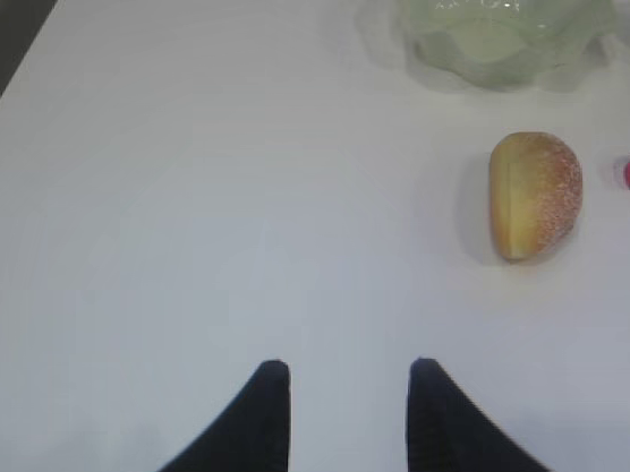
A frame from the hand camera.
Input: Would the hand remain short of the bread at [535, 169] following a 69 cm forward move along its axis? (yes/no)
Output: no
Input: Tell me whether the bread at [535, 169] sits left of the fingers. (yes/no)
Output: no
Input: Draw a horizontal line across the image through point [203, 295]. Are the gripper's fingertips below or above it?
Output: below
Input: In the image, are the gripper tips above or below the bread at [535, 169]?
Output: below
